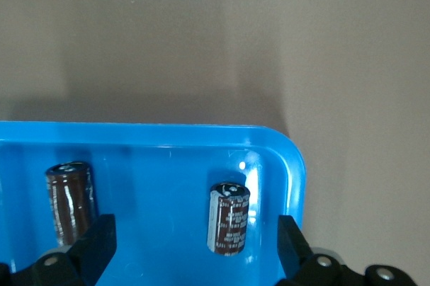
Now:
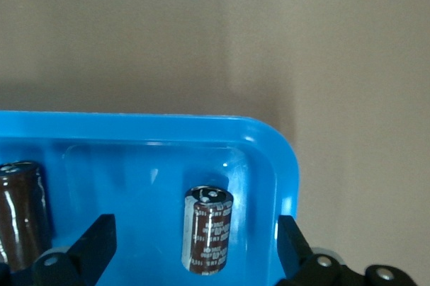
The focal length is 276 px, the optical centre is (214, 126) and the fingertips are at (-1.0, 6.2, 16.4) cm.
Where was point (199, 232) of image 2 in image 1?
[223, 220]
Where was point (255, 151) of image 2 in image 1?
[268, 154]
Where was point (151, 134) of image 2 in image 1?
[178, 141]
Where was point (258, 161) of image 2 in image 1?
[270, 162]
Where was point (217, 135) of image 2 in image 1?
[236, 141]
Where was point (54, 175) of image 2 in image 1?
[100, 174]
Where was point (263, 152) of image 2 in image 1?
[275, 155]
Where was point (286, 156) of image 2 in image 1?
[294, 158]
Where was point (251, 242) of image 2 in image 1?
[265, 230]
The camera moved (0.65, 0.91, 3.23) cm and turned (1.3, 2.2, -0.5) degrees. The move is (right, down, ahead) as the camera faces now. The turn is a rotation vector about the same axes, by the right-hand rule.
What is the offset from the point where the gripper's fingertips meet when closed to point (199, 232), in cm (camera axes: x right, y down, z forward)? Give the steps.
Match in image 1: (223, 220)
Lens distortion: small, but the point shifts too little to triangulate reliably
Estimated depth ≈ 15.8 cm
Right of the camera = (x - centre x) · depth / focal length = (199 - 214) · 15.8 / 276 = -0.9 cm
Down from the camera = (y - centre y) · depth / focal length = (232 - 126) · 15.8 / 276 = 6.1 cm
Offset = (right, down, depth) - fingertips = (-0.9, 6.1, 15.8) - (-1.0, 6.2, 16.4) = (0.1, -0.1, -0.6) cm
Between the fingers? yes
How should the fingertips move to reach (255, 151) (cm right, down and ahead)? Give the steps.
Match in image 1: (268, 154)
Lens distortion: small, but the point shifts too little to triangulate reliably
Estimated depth ≈ 15.7 cm
Right of the camera = (x - centre x) · depth / focal length = (255 - 214) · 15.7 / 276 = 2.3 cm
Down from the camera = (y - centre y) · depth / focal length = (151 - 126) · 15.7 / 276 = 1.4 cm
Offset = (right, down, depth) - fingertips = (2.3, 1.4, 15.7) - (-1.0, 6.2, 16.4) = (3.3, -4.8, -0.7) cm
Between the fingers? no
